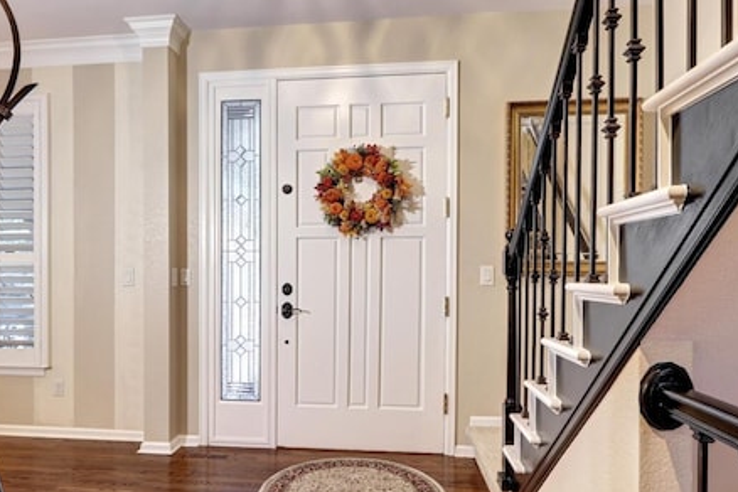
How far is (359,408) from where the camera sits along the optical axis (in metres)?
3.17

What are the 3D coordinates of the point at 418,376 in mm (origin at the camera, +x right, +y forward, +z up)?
(307, 3163, -824)

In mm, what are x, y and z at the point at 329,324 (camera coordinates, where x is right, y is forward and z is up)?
(-257, 3207, -505)

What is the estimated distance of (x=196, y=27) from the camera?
3.31 meters

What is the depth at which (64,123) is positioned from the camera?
3.40 metres

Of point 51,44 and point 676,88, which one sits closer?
point 676,88

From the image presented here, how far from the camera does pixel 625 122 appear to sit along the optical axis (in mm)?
3157

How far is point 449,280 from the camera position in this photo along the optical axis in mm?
3172

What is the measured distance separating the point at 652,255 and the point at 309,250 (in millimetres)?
2340

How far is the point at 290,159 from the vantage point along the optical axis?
326cm

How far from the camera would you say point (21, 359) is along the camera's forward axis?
10.9ft

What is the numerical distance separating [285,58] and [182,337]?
6.32ft

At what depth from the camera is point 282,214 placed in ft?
10.7

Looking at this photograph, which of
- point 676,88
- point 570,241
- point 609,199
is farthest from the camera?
point 570,241

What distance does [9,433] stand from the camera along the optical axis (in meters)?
3.32

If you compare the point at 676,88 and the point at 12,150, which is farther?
the point at 12,150

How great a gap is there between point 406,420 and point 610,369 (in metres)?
2.07

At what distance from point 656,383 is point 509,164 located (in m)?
2.21

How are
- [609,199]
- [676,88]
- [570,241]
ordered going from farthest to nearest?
[570,241], [609,199], [676,88]

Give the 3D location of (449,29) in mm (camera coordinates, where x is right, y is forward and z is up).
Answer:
(483, 3248, 1321)

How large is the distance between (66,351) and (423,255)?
8.22 feet

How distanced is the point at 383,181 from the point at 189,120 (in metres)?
1.35
